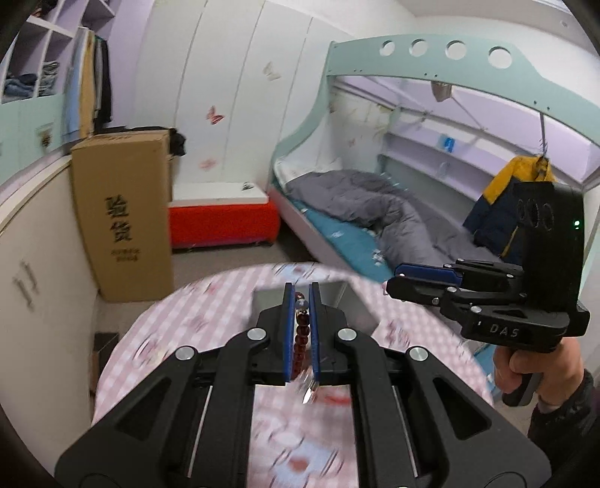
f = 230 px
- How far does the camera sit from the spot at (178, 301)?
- Around 29.9 cm
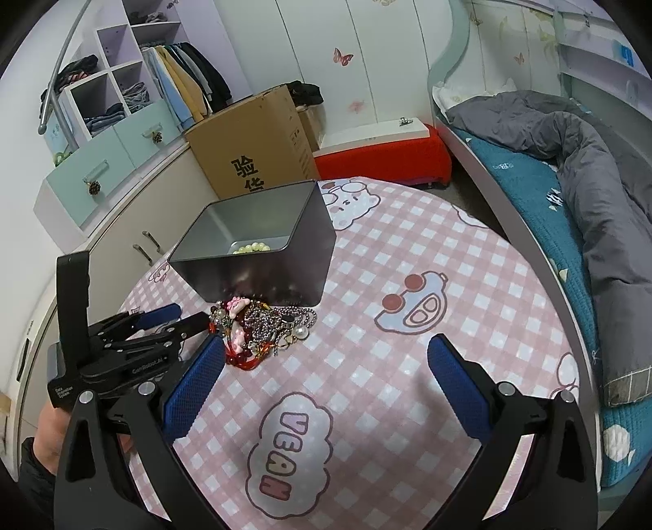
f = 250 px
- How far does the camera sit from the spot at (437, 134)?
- Around 120.5 cm
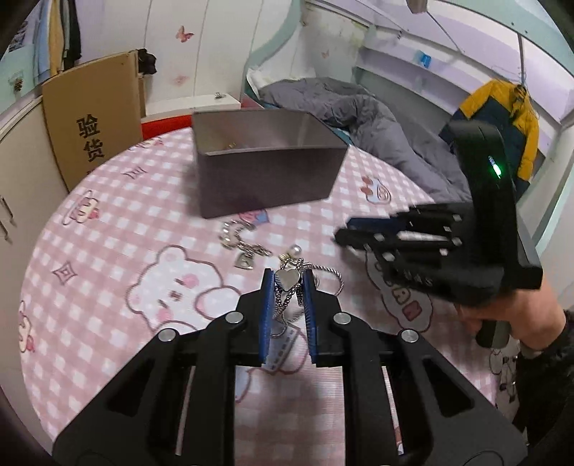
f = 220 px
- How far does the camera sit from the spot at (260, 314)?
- Around 8.4 cm
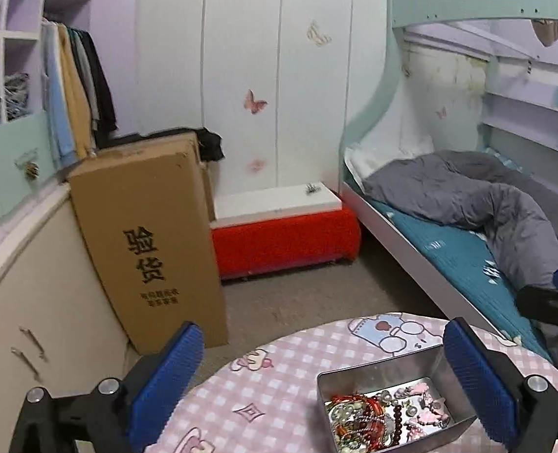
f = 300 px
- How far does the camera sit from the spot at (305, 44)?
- Around 139.5 cm
